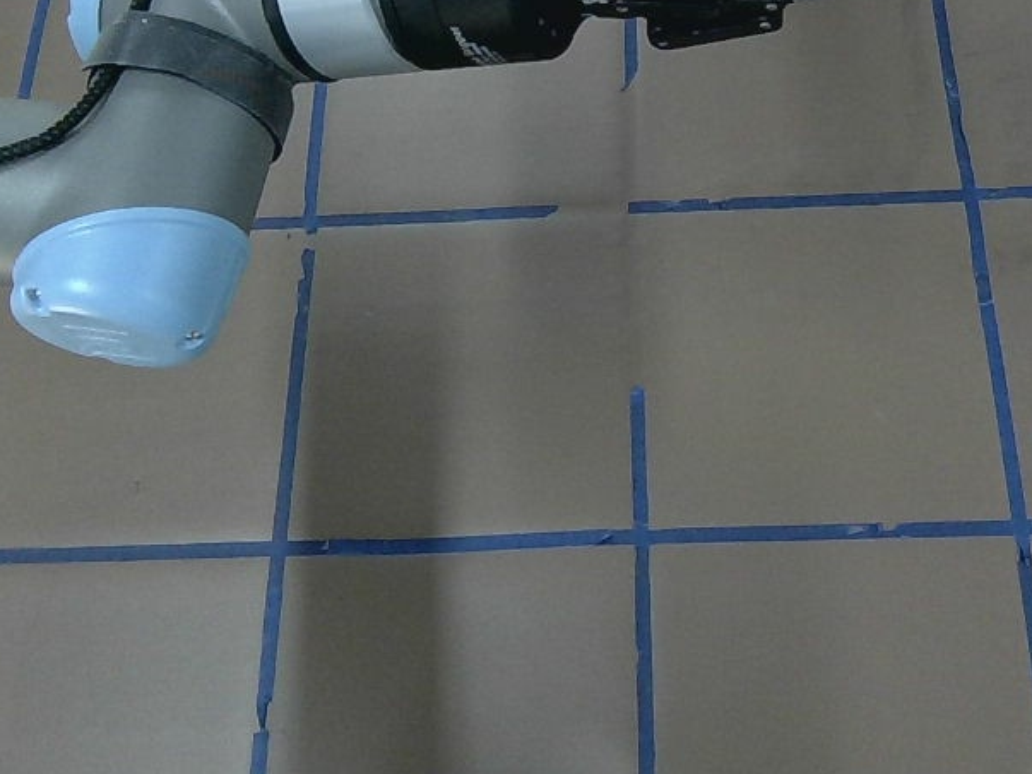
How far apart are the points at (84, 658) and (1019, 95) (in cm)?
76.4
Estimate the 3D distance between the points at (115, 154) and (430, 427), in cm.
42.2
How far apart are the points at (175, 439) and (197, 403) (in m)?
0.028
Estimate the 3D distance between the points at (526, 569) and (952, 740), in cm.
28.2
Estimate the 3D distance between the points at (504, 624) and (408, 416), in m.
0.156
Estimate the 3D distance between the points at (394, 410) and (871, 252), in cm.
35.7
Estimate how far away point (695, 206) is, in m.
0.881
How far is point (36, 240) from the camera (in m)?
0.433
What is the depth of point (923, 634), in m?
0.751
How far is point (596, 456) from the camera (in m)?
0.807
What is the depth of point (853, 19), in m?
0.943
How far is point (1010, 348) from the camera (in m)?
0.828
